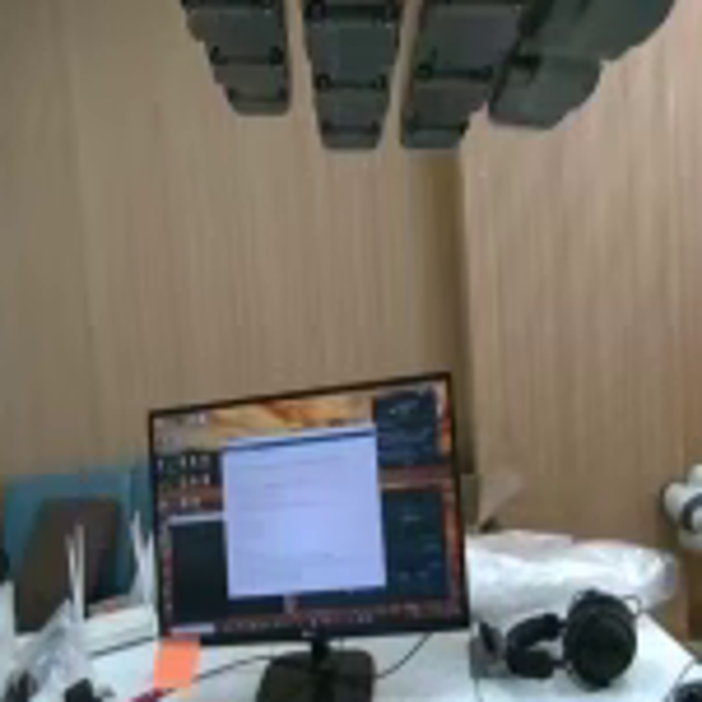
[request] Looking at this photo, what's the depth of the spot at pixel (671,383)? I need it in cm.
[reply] About 261.5 cm.
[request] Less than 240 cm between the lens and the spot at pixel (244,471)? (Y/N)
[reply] Y.
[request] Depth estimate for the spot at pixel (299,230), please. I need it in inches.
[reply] 106.4 in, roughly.
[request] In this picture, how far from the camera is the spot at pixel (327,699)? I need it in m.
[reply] About 1.021 m.
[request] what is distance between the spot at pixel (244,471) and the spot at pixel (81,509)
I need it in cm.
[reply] Somewhere around 152.0 cm.
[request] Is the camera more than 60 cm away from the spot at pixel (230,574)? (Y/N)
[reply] Y.
